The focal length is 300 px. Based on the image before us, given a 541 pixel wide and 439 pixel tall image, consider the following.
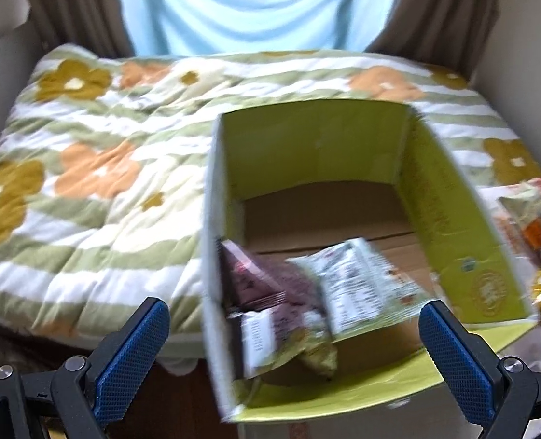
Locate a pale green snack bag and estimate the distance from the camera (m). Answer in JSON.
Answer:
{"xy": [358, 289], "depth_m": 0.254}

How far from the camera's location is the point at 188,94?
0.93m

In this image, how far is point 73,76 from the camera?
85.1 cm

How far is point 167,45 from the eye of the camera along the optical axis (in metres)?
1.16

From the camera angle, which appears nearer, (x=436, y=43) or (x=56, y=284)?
(x=56, y=284)

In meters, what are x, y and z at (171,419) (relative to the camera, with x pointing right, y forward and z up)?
(-0.324, 0.739, -0.623)

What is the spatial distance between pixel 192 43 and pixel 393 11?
0.94 m

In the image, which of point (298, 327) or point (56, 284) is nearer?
point (298, 327)

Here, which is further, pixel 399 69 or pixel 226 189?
pixel 399 69

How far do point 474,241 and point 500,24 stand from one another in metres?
1.38

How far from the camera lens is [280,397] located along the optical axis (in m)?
0.23

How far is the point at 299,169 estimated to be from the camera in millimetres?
400

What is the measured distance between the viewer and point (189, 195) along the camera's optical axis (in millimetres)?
666

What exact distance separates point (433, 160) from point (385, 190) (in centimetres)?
10.0

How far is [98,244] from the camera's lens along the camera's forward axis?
586 millimetres

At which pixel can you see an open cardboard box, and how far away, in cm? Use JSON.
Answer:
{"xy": [445, 221], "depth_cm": 29.9}

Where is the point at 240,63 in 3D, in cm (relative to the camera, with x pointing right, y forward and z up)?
(-12.7, 103.0, 59.6)

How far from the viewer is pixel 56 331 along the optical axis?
1.608ft

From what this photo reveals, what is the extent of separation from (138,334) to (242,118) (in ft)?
0.97

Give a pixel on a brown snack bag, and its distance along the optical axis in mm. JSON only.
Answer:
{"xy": [262, 294], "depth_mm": 222}

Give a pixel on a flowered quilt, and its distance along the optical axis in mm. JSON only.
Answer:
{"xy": [93, 173], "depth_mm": 698}
